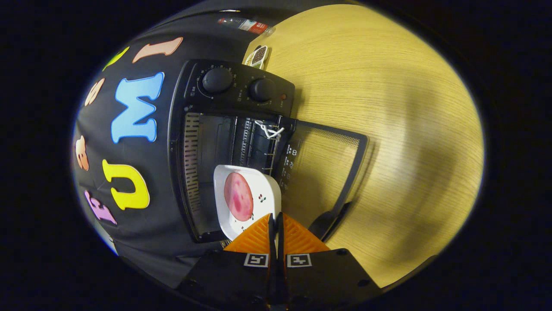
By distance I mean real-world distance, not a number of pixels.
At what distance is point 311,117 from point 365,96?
9.1 cm

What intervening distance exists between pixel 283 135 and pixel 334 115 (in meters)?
0.081

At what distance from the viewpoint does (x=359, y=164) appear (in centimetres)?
13.3

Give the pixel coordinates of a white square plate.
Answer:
(267, 192)

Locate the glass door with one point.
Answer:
(328, 172)

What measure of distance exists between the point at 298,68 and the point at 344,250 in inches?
11.99

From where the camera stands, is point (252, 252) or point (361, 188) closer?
point (252, 252)

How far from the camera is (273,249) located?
0.255 ft

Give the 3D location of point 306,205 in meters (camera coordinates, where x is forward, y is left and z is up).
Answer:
(0.201, -0.041, -0.084)

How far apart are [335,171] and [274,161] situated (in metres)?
0.099

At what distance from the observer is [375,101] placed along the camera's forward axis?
12.5 centimetres

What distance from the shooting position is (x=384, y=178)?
4.77 inches

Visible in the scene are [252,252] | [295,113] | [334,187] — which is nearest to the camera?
[252,252]

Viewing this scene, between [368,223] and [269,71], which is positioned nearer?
[368,223]

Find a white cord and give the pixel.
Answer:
(271,134)

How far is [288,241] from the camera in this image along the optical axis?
89mm

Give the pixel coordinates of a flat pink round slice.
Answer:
[238,196]

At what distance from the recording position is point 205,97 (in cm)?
13.0

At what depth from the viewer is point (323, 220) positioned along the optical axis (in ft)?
0.549

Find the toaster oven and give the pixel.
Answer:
(207, 143)

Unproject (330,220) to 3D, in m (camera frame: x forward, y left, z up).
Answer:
(0.155, -0.065, -0.094)

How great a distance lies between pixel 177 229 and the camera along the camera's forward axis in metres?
0.489
